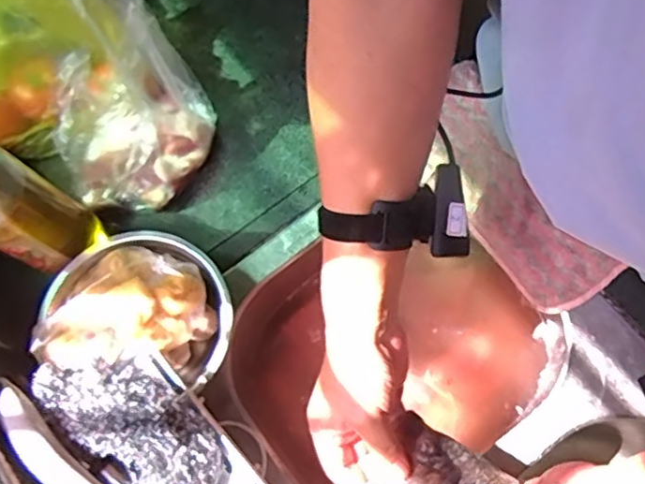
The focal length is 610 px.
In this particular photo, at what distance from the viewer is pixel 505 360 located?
640 mm

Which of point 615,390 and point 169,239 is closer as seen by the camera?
point 615,390

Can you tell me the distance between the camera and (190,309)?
556 mm

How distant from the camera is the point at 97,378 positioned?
478 mm

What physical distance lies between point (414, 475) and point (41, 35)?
1.842ft

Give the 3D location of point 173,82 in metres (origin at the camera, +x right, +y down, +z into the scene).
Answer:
(-0.134, -0.147, 0.605)

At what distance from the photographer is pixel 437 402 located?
25.23 inches

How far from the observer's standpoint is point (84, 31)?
0.599 m

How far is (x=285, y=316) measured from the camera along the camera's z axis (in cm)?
67.8

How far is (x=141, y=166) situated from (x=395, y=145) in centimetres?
32.2

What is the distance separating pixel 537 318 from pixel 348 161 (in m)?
0.334

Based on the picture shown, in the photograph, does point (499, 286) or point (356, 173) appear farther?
point (499, 286)

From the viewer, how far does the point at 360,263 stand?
16.94 inches

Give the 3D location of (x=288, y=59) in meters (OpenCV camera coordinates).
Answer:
(-0.033, -0.202, 0.703)

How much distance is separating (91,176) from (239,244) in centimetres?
15.6

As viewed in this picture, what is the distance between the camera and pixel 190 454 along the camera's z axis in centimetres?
45.8

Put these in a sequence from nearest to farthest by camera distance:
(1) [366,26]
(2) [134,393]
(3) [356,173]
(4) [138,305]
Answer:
1. (1) [366,26]
2. (3) [356,173]
3. (2) [134,393]
4. (4) [138,305]

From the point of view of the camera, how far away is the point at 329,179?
1.374 feet

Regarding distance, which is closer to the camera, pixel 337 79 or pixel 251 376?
pixel 337 79

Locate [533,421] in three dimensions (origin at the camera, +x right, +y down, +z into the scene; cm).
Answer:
(19.3, 16.5, 52.0)

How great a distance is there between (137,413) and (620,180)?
0.369 m

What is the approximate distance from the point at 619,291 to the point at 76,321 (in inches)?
19.14

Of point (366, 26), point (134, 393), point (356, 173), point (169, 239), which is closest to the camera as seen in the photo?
point (366, 26)
